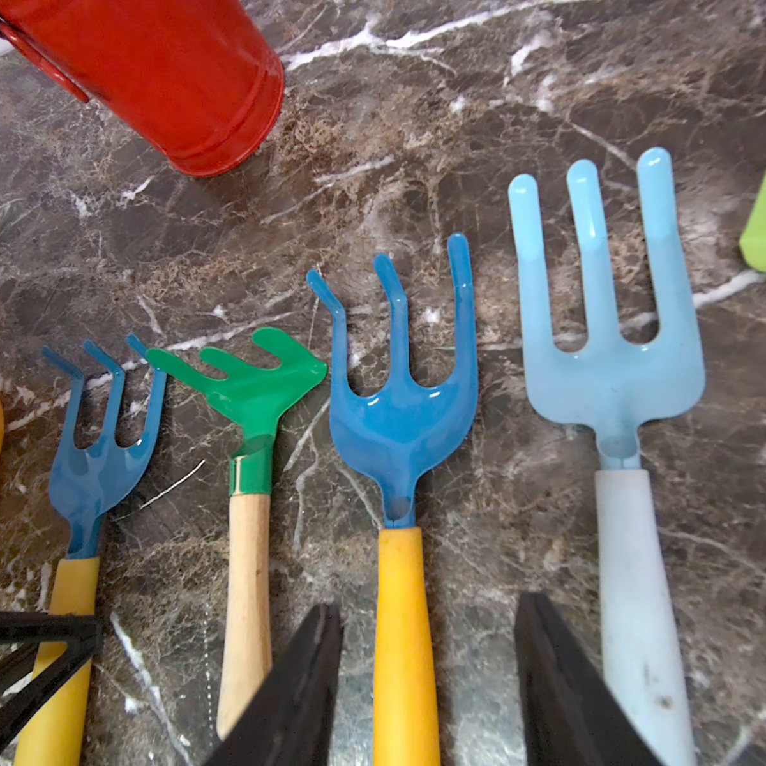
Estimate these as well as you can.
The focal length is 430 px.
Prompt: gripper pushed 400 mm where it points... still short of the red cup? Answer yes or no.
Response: no

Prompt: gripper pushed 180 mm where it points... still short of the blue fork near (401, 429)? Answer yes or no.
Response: no

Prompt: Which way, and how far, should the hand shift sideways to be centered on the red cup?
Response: It comes to 124 mm left.

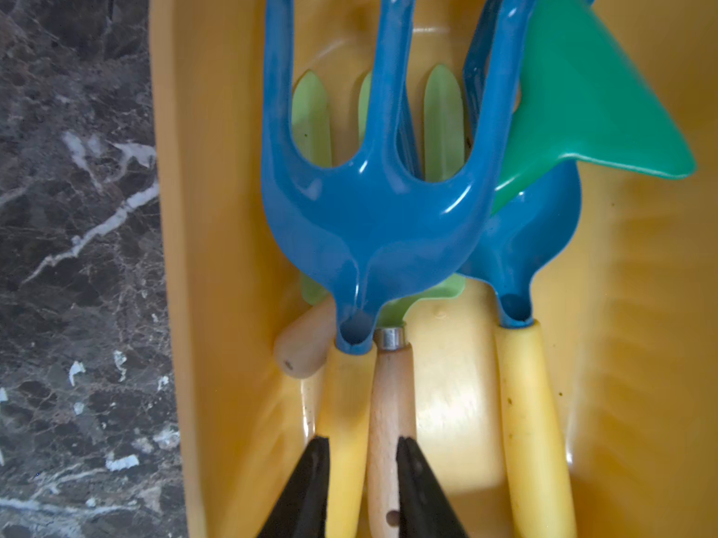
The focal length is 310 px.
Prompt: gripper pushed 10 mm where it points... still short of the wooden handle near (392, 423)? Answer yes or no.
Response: yes

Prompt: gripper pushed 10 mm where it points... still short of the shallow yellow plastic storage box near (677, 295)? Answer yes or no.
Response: yes

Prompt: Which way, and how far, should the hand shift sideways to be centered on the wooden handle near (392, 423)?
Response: It comes to 12 mm right.

